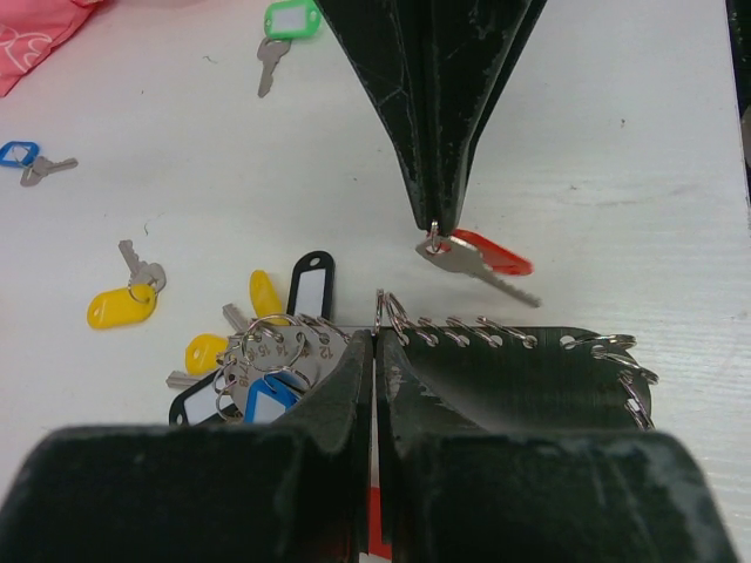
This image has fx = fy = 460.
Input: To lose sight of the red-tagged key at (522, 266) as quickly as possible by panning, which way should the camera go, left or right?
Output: Left
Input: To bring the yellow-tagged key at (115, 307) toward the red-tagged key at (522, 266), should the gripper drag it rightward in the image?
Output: Yes
